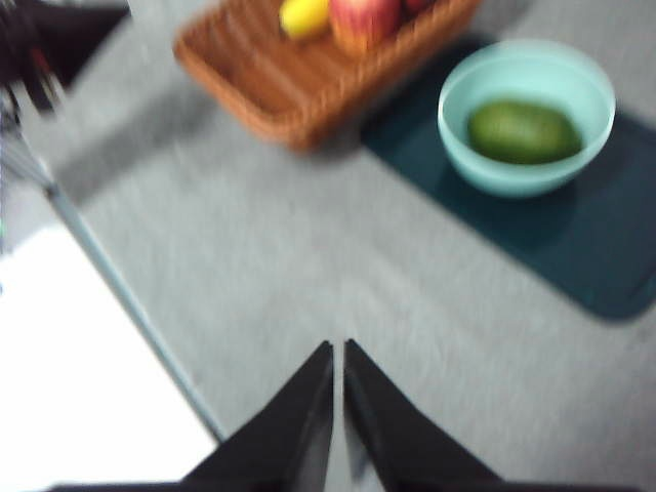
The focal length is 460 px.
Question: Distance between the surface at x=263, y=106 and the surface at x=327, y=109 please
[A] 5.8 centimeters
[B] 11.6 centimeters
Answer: [B]

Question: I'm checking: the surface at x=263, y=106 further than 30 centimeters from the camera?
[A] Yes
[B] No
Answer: [A]

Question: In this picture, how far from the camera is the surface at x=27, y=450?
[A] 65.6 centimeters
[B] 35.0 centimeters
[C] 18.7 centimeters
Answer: [B]

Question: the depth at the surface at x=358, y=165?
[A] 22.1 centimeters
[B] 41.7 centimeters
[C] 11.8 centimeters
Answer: [B]

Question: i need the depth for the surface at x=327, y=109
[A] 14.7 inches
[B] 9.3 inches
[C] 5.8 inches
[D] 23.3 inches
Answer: [A]

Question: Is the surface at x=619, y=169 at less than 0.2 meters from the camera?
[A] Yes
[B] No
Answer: [B]

